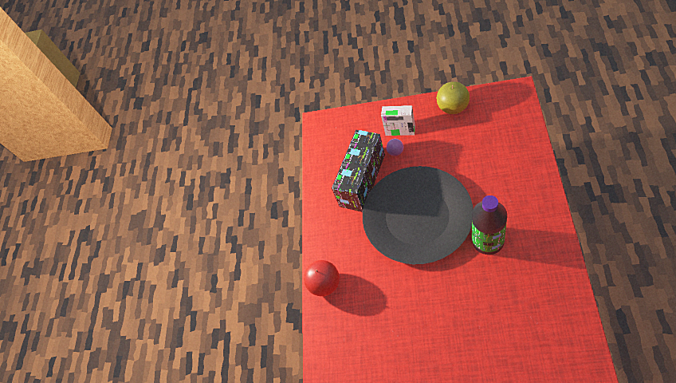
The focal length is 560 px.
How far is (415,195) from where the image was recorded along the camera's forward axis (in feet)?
4.277

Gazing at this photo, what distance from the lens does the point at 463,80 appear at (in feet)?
7.534

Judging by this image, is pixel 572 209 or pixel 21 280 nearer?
pixel 572 209

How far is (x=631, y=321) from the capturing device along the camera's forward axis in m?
1.700

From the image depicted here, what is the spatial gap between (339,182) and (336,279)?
22.1cm

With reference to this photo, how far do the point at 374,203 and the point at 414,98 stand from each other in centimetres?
33.1

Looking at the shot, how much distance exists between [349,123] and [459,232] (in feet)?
1.405

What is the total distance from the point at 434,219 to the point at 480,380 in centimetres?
36.0

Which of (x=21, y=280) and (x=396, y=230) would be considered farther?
(x=21, y=280)

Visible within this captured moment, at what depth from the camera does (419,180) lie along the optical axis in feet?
4.315

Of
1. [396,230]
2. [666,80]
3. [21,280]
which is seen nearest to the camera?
[396,230]

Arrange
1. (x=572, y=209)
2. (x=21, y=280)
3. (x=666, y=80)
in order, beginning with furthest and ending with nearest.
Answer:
(x=21, y=280) → (x=666, y=80) → (x=572, y=209)

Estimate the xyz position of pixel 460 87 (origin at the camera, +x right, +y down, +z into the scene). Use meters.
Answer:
(0.298, -0.253, 1.352)

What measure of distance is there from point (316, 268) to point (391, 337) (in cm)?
21.0

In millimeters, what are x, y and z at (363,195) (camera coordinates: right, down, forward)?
(58, 8, 1285)

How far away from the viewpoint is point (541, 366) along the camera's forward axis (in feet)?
3.498

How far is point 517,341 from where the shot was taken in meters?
1.099

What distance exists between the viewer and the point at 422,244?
1.239 metres

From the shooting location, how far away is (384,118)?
1.350 m

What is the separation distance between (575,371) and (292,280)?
1.133 meters

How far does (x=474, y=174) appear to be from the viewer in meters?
1.305

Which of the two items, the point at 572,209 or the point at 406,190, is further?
the point at 572,209

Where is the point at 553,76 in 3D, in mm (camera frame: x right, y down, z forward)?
(859, -455, 2211)
